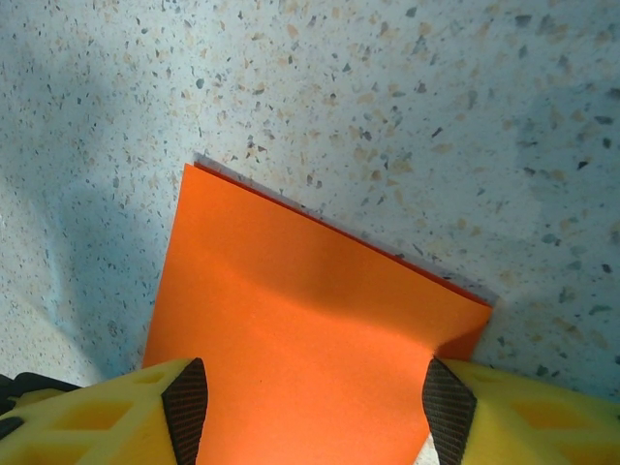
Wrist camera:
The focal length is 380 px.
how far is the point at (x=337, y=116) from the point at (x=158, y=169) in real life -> 0.08 m
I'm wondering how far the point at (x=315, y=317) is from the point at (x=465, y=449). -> 0.05 m
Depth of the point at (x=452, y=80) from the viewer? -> 0.08 m
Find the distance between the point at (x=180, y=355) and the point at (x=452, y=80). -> 0.13 m
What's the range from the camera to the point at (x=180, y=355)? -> 0.15 m
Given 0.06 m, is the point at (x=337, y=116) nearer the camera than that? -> no
